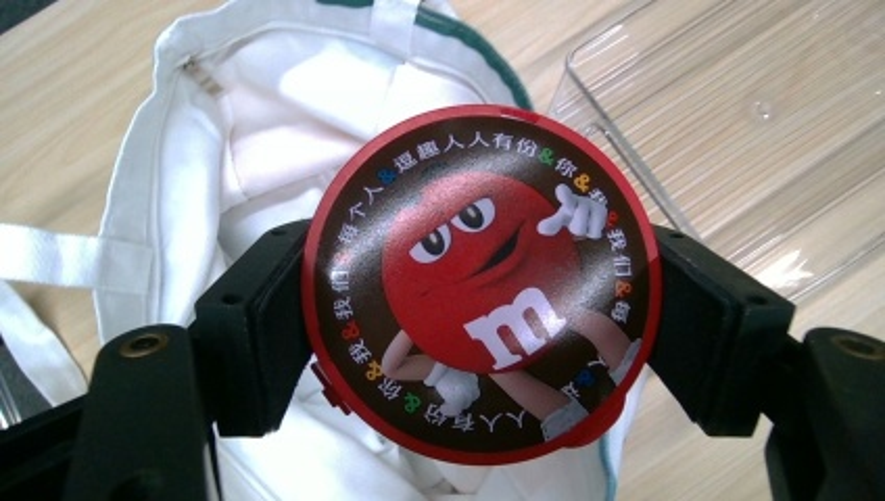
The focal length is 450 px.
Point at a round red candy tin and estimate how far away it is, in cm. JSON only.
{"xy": [481, 274], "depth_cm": 8.3}
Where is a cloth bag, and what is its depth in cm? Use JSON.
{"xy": [291, 78], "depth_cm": 26.8}
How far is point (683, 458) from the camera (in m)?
0.28
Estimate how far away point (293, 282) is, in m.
0.08
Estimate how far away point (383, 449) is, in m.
0.23
